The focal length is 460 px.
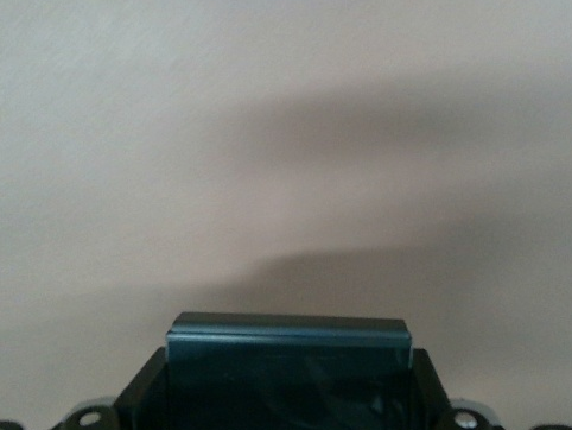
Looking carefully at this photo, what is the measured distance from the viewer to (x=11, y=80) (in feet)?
0.64

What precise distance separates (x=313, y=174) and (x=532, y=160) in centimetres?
10.2

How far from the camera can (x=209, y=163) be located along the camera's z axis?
204 millimetres

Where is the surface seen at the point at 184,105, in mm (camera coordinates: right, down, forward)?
(-43, -47, 197)

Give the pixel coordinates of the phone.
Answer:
[287, 389]

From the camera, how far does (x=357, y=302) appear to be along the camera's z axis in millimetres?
221

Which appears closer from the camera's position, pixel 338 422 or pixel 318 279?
pixel 338 422

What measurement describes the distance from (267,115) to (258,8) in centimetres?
4.3

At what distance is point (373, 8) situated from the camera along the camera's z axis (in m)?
0.19

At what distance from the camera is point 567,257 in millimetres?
215

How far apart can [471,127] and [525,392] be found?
0.14 m

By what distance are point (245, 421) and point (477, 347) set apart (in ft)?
0.46

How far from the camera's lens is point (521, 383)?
233 millimetres

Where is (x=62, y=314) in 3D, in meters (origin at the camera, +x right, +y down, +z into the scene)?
(-0.103, 0.046, 0.222)

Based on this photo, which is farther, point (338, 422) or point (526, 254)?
point (526, 254)

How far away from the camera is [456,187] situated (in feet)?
0.68

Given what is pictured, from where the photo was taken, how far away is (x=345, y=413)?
0.14 meters
